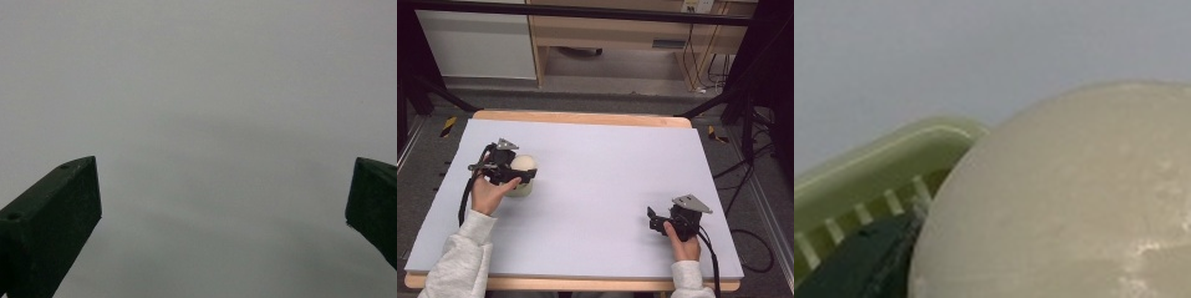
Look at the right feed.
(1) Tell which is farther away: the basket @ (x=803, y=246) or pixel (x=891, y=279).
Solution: basket @ (x=803, y=246)
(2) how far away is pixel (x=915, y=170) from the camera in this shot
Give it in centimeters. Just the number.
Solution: 18.1
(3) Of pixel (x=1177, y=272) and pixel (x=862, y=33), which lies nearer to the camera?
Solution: pixel (x=1177, y=272)
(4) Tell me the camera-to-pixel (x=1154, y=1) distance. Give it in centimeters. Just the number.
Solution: 24.4
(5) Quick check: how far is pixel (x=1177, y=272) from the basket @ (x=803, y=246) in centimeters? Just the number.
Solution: 12.9
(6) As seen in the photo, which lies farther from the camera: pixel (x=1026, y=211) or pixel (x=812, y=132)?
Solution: pixel (x=812, y=132)
